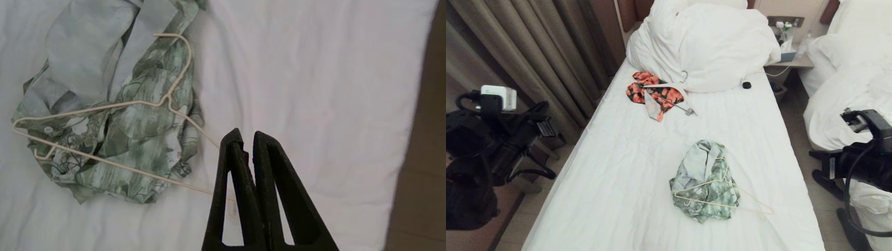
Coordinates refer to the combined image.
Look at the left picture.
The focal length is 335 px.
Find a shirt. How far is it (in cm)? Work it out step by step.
Location: (115, 138)
Edges: (27, 81), (193, 88)
Size in pixels = √((193 − 27)² + (88 − 81)²) = 166 px
True size ≈ 26.3 cm
Depth = focal length × true size ÷ size in pixels = 335 × 26.3 ÷ 166 = 53.1 cm
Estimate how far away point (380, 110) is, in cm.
52.4
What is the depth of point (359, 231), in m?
0.51
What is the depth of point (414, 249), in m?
1.08
